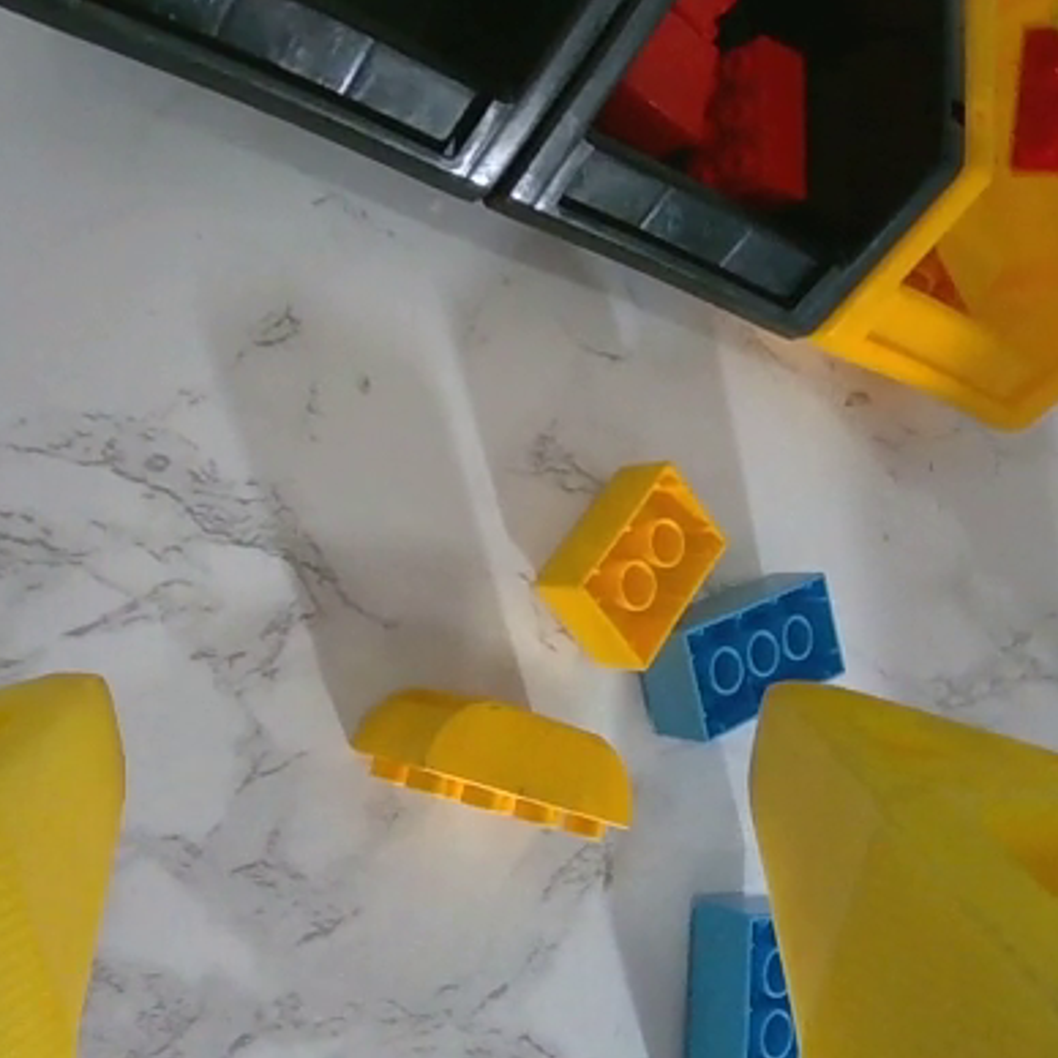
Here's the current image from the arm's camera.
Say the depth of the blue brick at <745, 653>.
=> 30.3 centimetres.
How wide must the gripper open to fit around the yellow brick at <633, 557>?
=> 5.2 centimetres.
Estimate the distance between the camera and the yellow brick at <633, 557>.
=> 28.8 centimetres.
